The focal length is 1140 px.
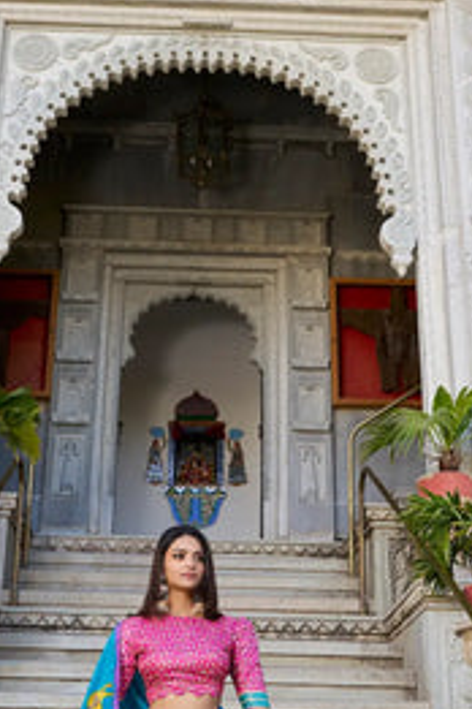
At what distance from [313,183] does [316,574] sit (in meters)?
4.49

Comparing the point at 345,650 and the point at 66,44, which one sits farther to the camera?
the point at 66,44

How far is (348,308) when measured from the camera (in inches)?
410

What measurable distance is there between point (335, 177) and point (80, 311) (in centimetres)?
275

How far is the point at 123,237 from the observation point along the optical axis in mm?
10598

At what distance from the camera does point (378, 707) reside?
5631mm

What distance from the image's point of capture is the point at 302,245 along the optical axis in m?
10.7

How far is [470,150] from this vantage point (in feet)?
24.0

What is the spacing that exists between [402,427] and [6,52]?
3780 mm

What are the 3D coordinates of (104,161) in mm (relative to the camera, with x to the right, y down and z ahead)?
(-1246, -1819, 10835)

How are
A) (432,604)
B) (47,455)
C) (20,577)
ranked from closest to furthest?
(432,604), (20,577), (47,455)

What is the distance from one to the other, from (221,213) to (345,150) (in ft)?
4.36

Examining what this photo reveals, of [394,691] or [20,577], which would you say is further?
[20,577]

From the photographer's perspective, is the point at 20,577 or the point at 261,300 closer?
the point at 20,577

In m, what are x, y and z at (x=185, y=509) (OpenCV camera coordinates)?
(-0.47, 1.44, 10.57)

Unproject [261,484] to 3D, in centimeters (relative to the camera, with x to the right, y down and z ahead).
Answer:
(23, 118, 1032)

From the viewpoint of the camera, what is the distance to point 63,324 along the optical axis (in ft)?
33.4

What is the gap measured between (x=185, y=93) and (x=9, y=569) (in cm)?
509

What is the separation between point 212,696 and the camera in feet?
9.64

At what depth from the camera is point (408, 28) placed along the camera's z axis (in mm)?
7772

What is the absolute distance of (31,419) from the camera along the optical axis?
608 centimetres

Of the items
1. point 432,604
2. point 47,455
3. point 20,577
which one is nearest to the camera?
point 432,604

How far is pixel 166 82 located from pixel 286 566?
193 inches
